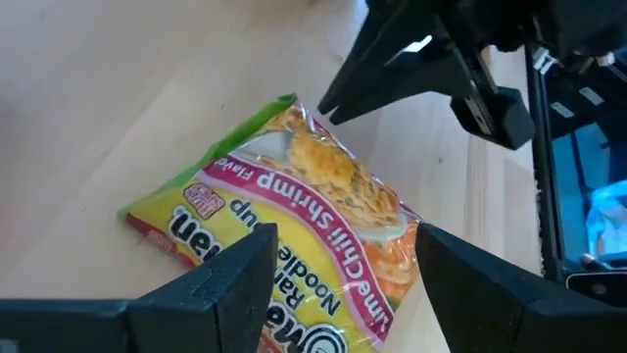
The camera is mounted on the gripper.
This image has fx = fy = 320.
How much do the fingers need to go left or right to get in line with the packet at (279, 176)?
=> Left by 2.9 cm
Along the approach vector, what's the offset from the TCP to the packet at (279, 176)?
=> 5.4 cm
